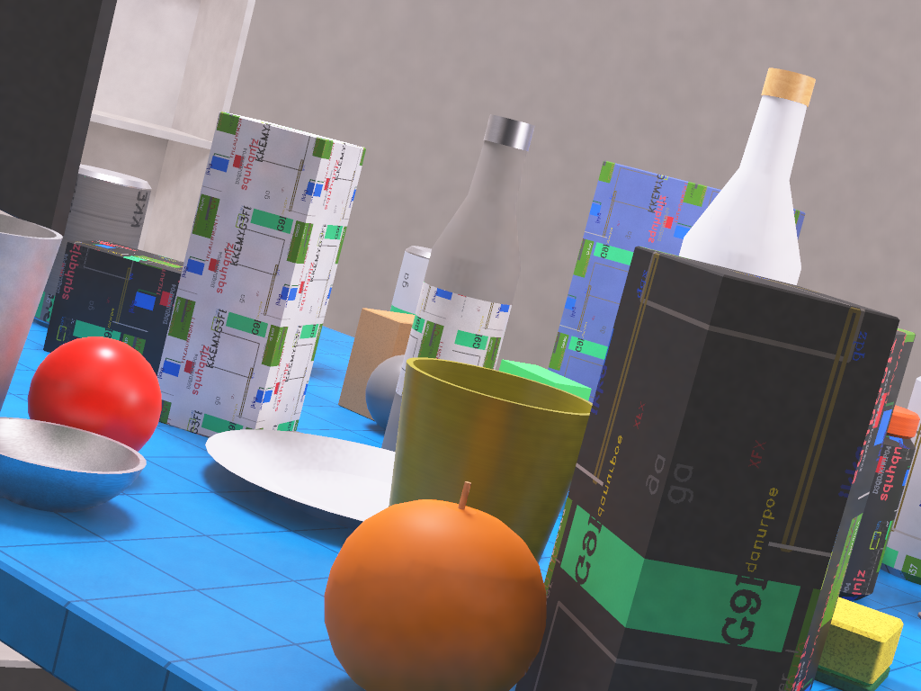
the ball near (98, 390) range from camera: 76.4 cm
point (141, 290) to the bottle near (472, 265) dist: 23.2 cm
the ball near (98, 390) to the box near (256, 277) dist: 17.8 cm
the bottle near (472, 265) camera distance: 99.3 cm
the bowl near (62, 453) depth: 75.2 cm
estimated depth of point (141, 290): 105.4 cm
